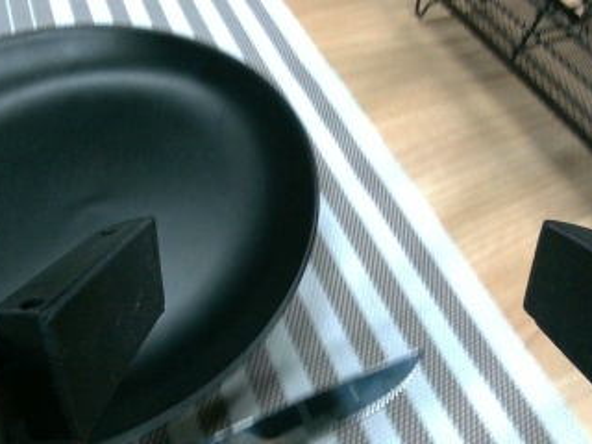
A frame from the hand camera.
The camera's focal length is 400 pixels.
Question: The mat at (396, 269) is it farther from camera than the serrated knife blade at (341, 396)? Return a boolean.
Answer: true

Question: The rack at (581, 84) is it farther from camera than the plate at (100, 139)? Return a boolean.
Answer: true

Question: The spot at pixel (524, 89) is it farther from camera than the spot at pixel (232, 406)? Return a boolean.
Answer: true

